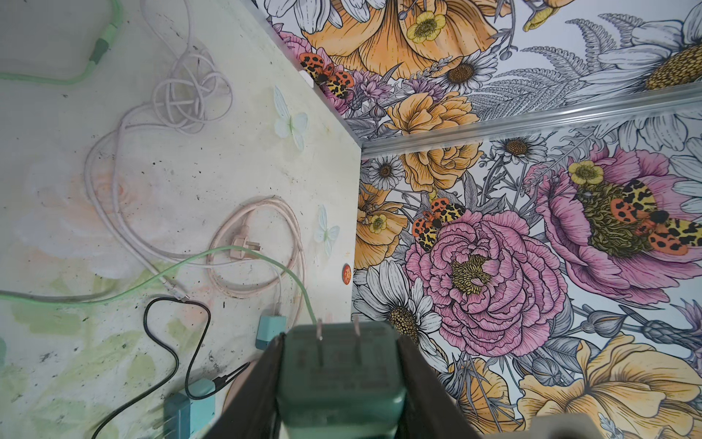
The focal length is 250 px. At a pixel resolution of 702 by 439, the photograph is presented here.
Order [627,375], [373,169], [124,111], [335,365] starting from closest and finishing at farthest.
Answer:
[335,365] → [124,111] → [627,375] → [373,169]

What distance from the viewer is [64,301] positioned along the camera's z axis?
206 millimetres

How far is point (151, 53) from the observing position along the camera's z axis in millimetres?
270

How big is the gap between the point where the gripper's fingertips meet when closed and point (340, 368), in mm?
14

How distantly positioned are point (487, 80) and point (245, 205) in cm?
56.3

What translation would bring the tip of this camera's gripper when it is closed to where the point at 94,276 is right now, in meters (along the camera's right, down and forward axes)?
(-0.224, 0.004, 0.129)

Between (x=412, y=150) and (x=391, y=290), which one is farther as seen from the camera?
(x=412, y=150)

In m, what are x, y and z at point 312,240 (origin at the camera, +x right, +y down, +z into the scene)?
(-0.065, 0.058, 0.530)

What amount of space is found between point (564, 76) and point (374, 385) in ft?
2.314

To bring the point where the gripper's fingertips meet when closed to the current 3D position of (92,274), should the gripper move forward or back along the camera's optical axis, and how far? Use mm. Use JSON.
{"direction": "forward", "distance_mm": 128}

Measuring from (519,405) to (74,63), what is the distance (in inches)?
34.39

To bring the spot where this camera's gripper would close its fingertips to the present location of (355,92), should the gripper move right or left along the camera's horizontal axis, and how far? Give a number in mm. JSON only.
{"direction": "right", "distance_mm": 33}

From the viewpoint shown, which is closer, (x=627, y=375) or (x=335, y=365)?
(x=335, y=365)

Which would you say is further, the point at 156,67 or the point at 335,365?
the point at 156,67

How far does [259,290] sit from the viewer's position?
0.384m

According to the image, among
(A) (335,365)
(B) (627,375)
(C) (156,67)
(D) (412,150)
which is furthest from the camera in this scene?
(D) (412,150)

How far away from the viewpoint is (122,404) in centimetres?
23.8

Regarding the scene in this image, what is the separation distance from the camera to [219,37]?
348mm

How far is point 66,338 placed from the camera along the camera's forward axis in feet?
0.679

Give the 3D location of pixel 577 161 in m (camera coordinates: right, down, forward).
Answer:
(0.558, -0.110, 0.584)

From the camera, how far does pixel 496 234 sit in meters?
0.632

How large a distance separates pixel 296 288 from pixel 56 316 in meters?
0.316

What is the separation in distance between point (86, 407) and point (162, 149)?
23.6 cm

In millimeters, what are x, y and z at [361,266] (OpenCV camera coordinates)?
(61, 163, 787)

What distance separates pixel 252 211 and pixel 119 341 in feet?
0.651

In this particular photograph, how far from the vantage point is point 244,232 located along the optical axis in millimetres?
354

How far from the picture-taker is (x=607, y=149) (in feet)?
1.843
